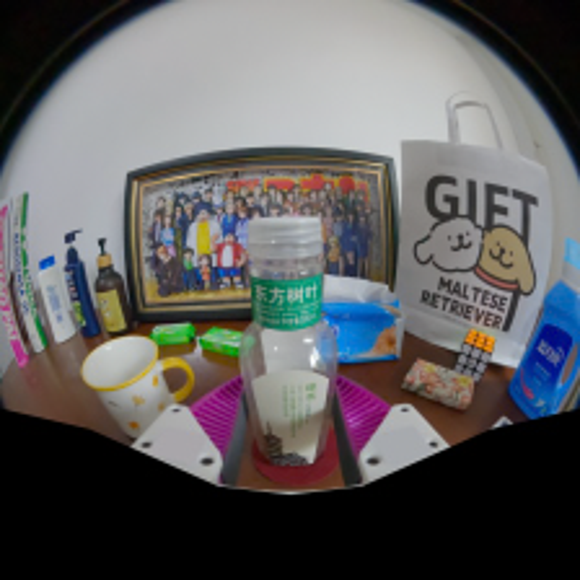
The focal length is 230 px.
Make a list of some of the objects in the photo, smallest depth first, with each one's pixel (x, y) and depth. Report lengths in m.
purple plastic basket: [216, 410], 0.098 m
purple plastic basket: [361, 410], 0.100 m
clear plastic bottle: [288, 356], 0.104 m
white mug: [125, 376], 0.198 m
floral pouch: [454, 389], 0.201 m
blue tissue pack: [366, 332], 0.310 m
dark pump bottle: [110, 288], 0.332 m
green snack packet: [216, 340], 0.342 m
green snack packet: [169, 332], 0.357 m
framed group photo: [187, 221], 0.411 m

